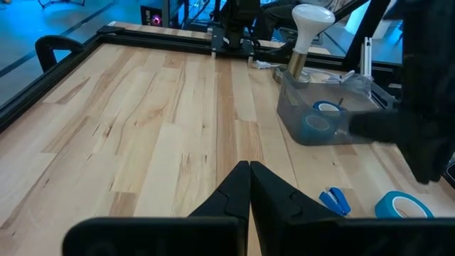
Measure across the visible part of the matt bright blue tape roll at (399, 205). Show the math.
Physical span ~ 5.9 cm
Opposite edges: (377, 204), (423, 204)
Span in the image = 423 - 377 = 46 px
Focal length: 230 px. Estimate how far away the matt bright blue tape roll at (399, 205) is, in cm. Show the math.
Depth = focal length * physical span / span in the image = 230 * 5.9 / 46 = 29.5 cm
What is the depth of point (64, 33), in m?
2.70
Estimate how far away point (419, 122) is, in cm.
24.4
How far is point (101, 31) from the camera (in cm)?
64.4
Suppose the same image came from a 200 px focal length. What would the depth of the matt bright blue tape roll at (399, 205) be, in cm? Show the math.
Depth = focal length * physical span / span in the image = 200 * 5.9 / 46 = 25.7 cm
